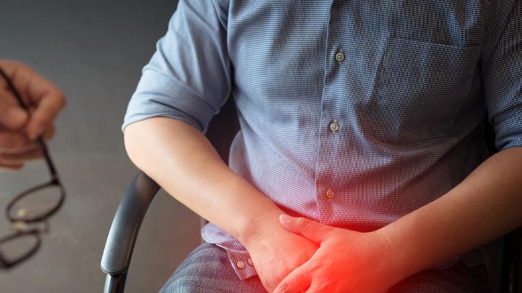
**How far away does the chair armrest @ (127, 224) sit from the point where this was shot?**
102.6 cm.

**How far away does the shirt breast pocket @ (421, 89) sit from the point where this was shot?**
98.4 cm.

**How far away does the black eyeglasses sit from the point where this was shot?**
53.3 cm.

